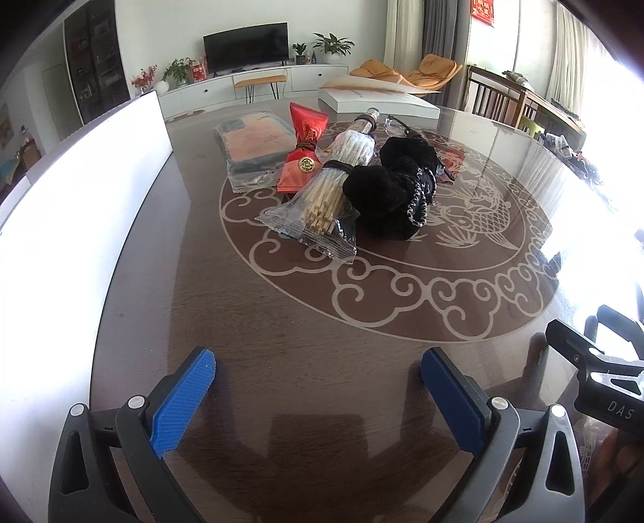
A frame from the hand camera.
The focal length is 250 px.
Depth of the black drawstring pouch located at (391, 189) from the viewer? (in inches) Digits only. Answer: 5.2
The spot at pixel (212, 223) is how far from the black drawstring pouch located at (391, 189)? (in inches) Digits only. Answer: 5.1
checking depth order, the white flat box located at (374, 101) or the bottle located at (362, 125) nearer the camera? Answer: bottle
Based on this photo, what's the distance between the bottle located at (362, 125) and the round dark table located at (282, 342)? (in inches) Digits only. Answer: 10.3
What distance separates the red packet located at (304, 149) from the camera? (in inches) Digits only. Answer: 7.5
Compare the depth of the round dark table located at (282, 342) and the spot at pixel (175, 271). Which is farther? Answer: spot at pixel (175, 271)
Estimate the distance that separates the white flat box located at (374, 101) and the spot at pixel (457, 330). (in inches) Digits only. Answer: 15.1
